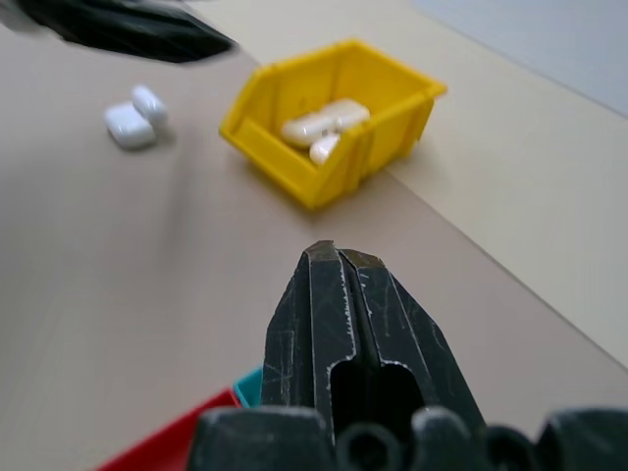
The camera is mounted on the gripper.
camera range to the spot at (276,216) (centimeters) ... 32.7
camera range to the spot at (279,133) (centimeters) ... 35.9
camera range to the spot at (366,142) (centimeters) ... 30.8
camera range to the spot at (557,98) (centimeters) ... 57.3
